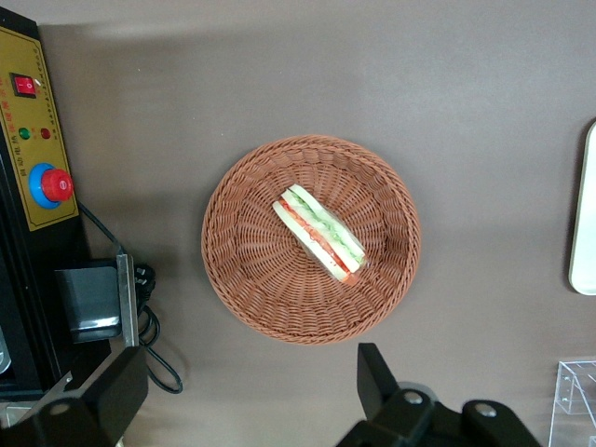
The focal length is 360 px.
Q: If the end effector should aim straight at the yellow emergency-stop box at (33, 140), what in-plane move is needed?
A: 31.3 cm left and 11.2 cm up.
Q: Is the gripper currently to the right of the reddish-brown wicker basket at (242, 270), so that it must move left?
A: Yep
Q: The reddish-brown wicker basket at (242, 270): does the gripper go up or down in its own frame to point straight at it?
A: To aim directly at the reddish-brown wicker basket at (242, 270), the end effector must shift, in its own frame, down.
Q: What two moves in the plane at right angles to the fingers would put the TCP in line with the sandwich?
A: The move is 3.9 cm right and 0.0 cm up.
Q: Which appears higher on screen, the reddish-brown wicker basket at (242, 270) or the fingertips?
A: In the photo, the reddish-brown wicker basket at (242, 270) appears higher than the fingertips.
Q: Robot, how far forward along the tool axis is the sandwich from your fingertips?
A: That'd be 27.8 cm.
